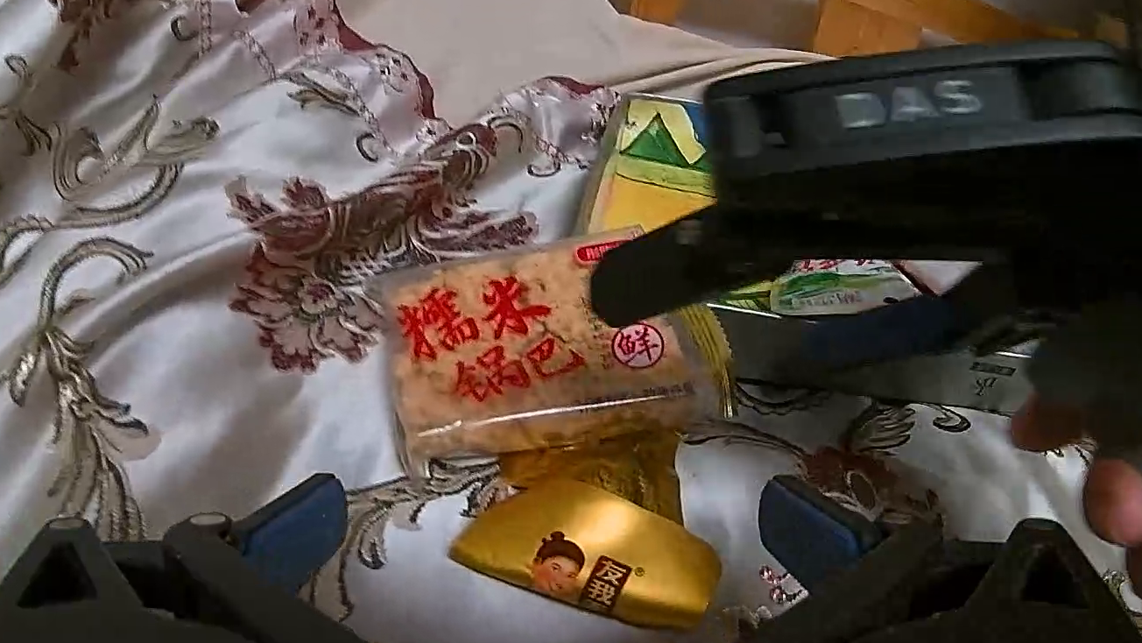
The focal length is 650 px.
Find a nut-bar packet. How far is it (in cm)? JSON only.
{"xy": [503, 362], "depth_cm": 20.2}
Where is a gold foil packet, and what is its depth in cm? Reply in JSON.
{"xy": [566, 540], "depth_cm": 15.5}
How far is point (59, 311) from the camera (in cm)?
15.8
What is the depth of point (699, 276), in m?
0.12
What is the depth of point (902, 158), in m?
0.08
